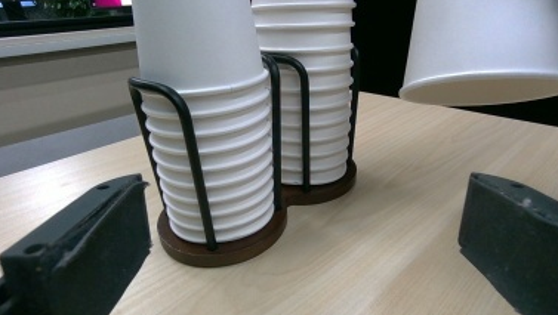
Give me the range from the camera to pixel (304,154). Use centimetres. ~27.0 centimetres
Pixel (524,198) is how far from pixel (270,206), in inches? ~7.5 inches
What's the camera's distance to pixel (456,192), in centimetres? ~29.5 centimetres
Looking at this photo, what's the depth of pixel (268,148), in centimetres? ~22.7 centimetres
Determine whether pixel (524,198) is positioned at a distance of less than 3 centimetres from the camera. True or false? false
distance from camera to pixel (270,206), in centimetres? ~24.8 centimetres
